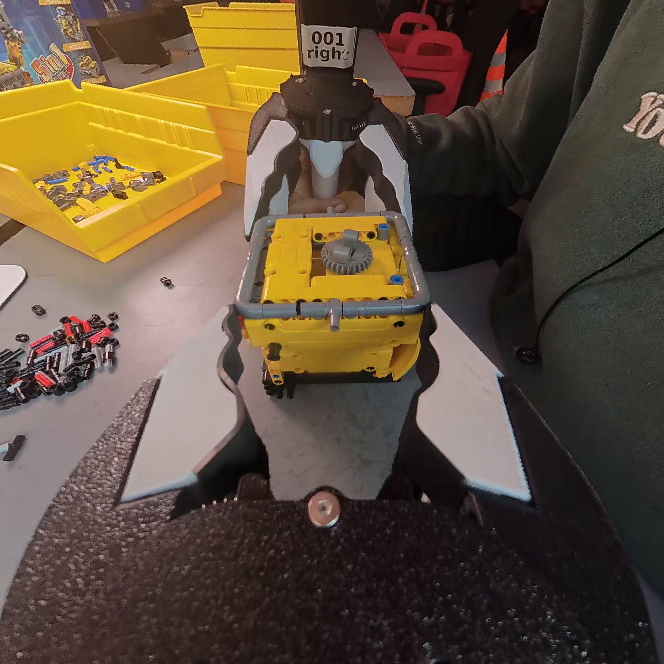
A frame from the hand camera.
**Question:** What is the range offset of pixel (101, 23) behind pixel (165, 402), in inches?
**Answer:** 21 inches

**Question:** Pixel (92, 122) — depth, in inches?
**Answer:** 18 inches

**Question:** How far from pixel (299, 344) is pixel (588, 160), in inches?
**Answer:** 9 inches

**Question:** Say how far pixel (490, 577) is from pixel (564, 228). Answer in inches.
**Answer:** 9 inches

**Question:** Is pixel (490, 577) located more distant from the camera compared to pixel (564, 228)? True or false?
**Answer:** false

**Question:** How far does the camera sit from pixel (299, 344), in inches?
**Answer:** 6 inches

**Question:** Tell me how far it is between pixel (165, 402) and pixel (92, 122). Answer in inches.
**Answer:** 24 inches

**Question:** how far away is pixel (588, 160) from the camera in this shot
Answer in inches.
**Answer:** 7 inches

